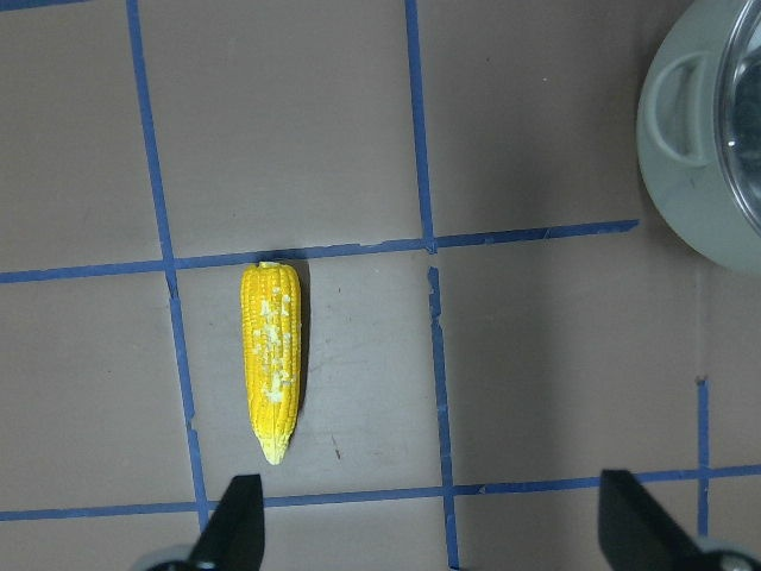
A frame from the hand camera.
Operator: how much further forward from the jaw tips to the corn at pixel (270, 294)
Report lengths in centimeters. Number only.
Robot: 30.0
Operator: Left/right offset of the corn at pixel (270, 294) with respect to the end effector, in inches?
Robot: 4.3 to the left
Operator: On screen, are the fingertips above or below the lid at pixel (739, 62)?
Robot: below
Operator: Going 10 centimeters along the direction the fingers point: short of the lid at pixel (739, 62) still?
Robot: yes
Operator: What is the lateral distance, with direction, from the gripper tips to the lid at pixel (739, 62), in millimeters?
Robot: 206 to the right
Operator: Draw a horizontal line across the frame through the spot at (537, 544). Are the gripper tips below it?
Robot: no
